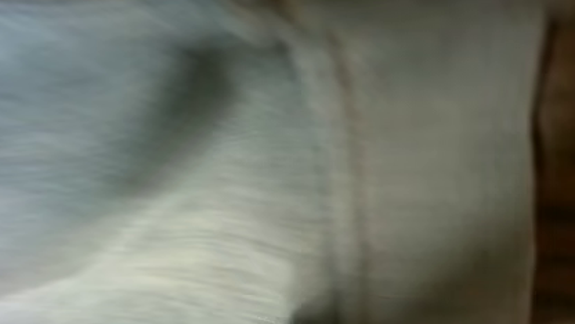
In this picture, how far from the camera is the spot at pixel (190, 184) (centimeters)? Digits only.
11.1

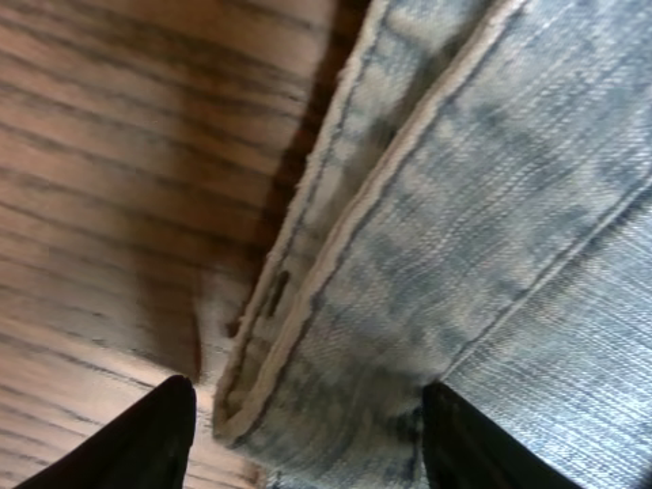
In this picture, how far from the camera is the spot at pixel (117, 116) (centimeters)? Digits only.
8.0

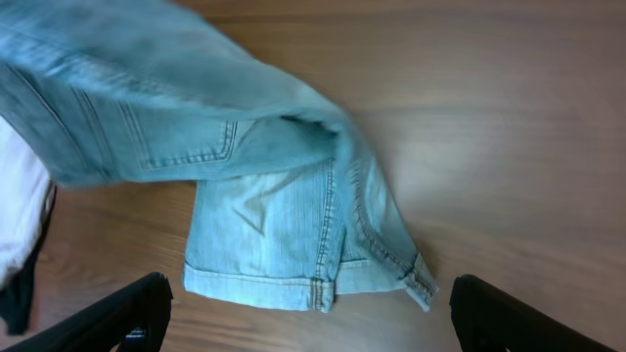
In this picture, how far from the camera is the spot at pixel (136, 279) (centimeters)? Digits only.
43.5

